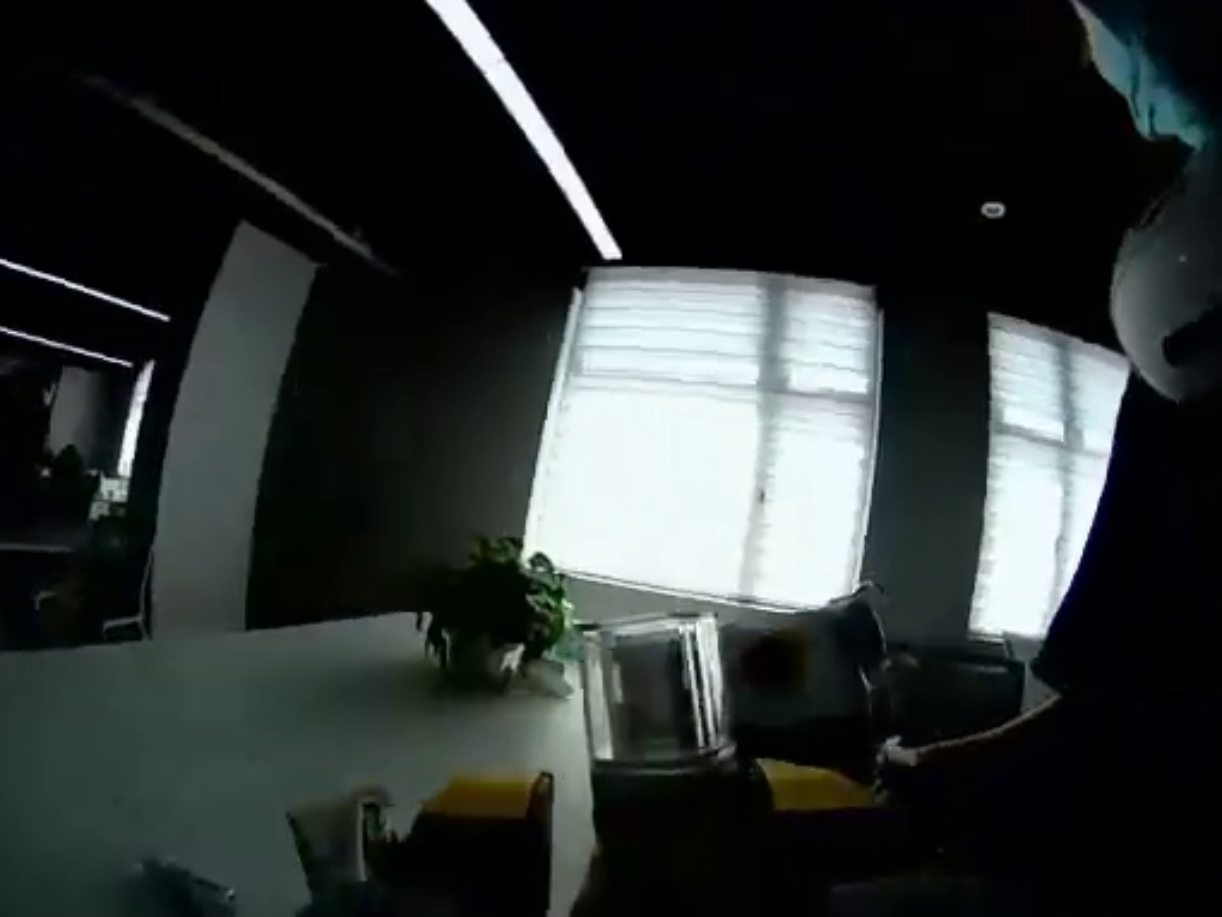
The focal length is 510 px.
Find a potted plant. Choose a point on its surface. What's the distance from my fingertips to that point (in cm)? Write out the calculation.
Where the fingertips would meet: at (640, 730), depth ≈ 12.4 cm
Potted plant: at (500, 608), depth ≈ 108.4 cm
Ahead = object depth - fingertip depth = 108.4 - 12.4 = 96.0 cm
Right of the fingertips ≈ -32.9 cm
Down from the fingertips ≈ 11.2 cm
Straight-line distance = sqrt(ahead^2 + right^2 + down^2) = sqrt(96.0^2 + (-32.9)^2 + 11.2^2) = 102.1 cm
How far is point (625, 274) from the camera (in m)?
2.700
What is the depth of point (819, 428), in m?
2.459
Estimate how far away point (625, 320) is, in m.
2.719
